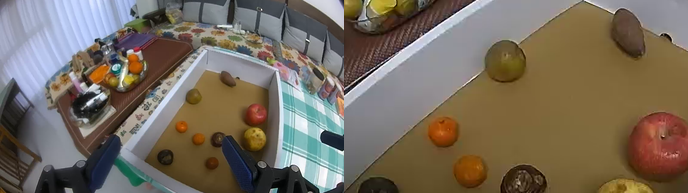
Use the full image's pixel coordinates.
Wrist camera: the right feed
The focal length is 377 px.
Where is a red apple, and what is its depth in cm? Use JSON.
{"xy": [662, 146], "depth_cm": 33.2}
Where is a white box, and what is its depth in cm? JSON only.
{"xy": [441, 41], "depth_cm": 37.5}
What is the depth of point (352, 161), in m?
0.363
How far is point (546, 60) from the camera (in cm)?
46.9
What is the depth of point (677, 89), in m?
0.435
